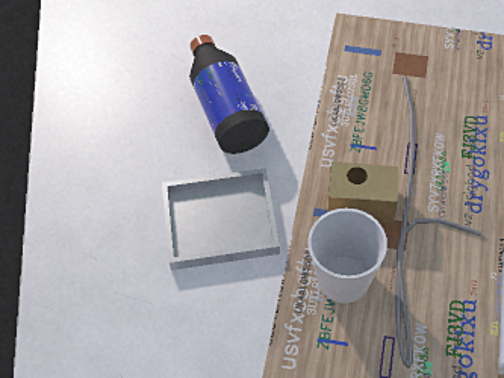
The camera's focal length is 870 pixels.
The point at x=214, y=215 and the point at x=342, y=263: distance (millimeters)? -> 153
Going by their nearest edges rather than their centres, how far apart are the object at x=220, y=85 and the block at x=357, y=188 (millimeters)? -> 90
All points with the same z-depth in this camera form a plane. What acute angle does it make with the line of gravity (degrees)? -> 58
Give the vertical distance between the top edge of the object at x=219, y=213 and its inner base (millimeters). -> 12
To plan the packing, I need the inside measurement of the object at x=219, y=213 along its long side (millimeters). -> 107
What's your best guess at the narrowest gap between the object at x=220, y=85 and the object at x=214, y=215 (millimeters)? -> 32
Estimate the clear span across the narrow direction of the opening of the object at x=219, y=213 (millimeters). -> 90
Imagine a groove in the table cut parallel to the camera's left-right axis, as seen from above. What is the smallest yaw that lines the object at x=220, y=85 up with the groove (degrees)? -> 69
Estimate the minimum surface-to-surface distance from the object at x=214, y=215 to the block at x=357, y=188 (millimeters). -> 59
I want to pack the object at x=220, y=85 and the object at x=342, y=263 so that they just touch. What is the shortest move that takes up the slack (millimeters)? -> 159
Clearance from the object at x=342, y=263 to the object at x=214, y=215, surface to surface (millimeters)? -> 45
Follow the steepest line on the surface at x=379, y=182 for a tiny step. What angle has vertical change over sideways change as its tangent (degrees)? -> 0
